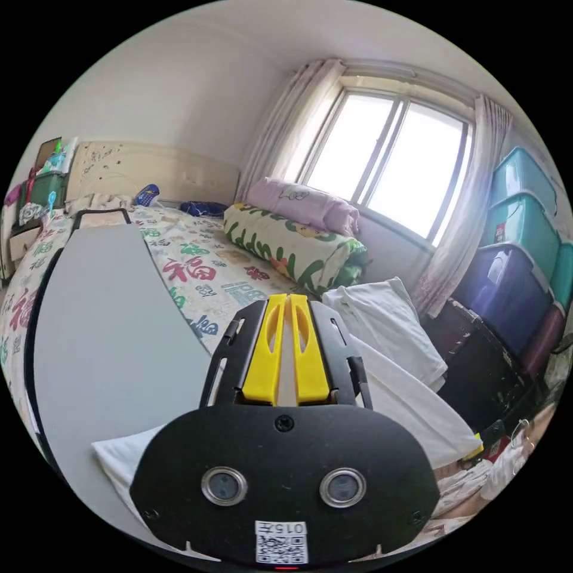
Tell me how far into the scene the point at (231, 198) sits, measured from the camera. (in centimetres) 225.3 centimetres
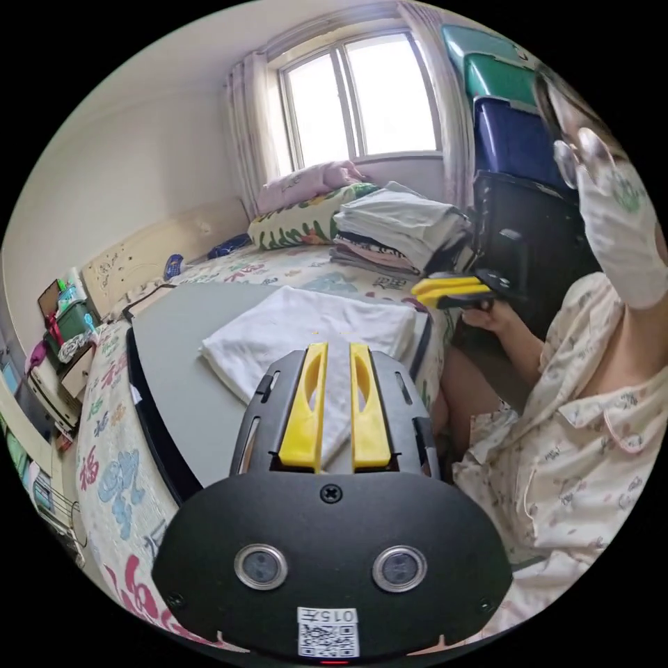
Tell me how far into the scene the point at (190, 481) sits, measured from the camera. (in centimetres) 19.8 centimetres
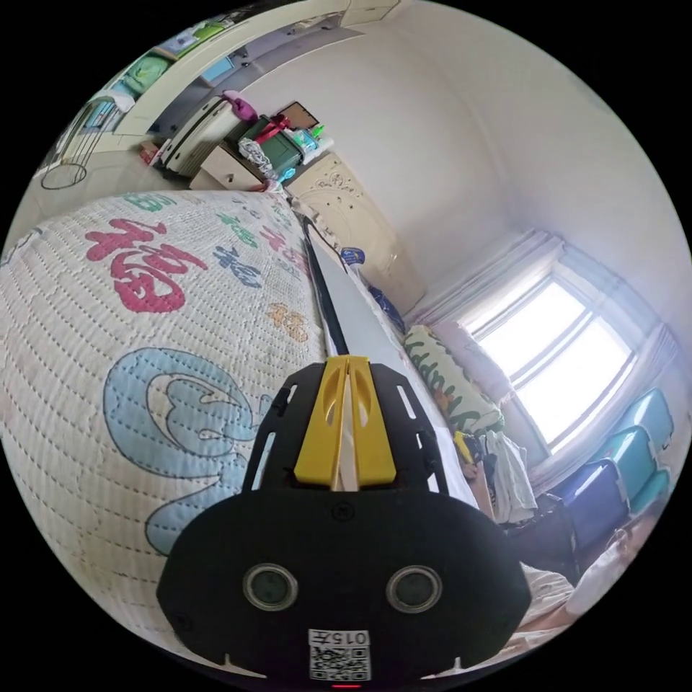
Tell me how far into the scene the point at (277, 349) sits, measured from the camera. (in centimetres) 24.8 centimetres
